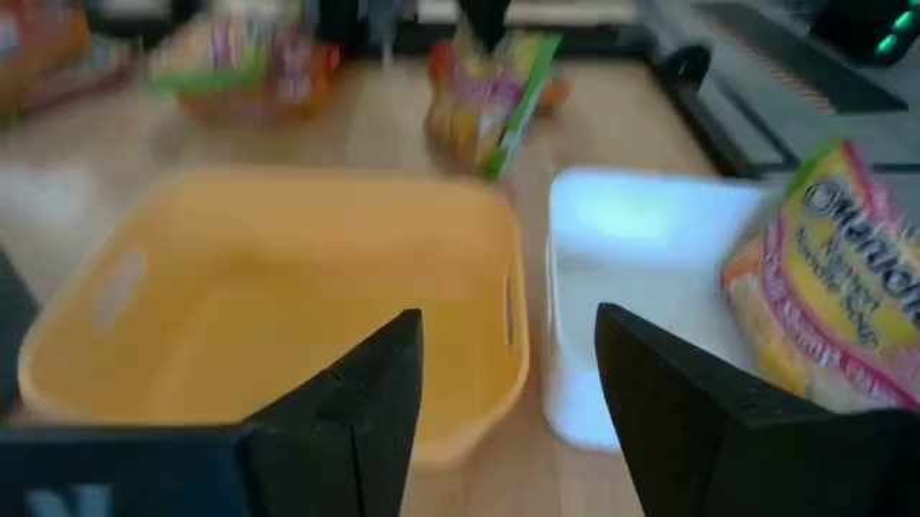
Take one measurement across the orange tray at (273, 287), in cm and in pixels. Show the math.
True size ≈ 20.9 cm
Opposite edges: (76, 274), (530, 337)
Size in pixels = sqrt((530 - 76)^2 + (337 - 274)^2) = 458 px
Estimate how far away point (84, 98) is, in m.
0.465
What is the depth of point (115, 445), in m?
0.035
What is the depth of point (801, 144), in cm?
212.7
